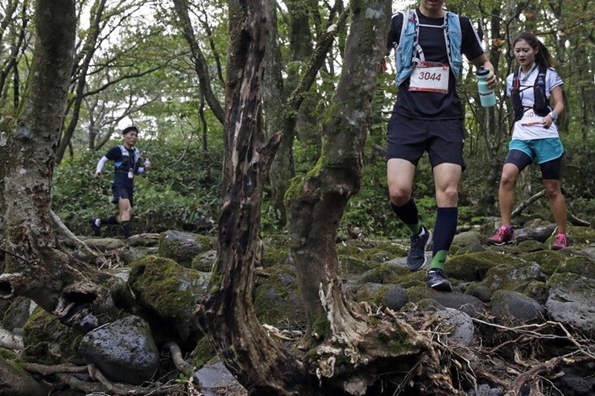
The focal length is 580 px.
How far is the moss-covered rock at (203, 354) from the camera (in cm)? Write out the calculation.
Opposite edges: (190, 362), (213, 346)
Real span ≈ 22.2 cm
Span in pixels = √((213 - 190)² + (362 - 346)²) = 28 px
Distance from the camera = focal length · real span / span in pixels = 580 · 22.2 / 28 = 459.9 cm
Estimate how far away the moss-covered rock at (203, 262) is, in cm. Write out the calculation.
Opposite edges: (191, 261), (214, 261)
Real span ≈ 24.8 cm
Span in pixels = 214 - 191 = 23 px
Distance from the camera = focal length · real span / span in pixels = 580 · 24.8 / 23 = 625.4 cm
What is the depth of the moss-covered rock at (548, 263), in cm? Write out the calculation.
Opposite edges: (530, 252), (555, 272)
Real span ≈ 30.2 cm
Span in pixels = √((555 - 530)² + (272 - 252)²) = 32 px
Distance from the camera = focal length · real span / span in pixels = 580 · 30.2 / 32 = 547.4 cm
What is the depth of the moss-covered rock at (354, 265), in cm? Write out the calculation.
Opposite edges: (339, 266), (370, 266)
Real span ≈ 32.9 cm
Span in pixels = 370 - 339 = 31 px
Distance from the camera = focal length · real span / span in pixels = 580 · 32.9 / 31 = 615.5 cm
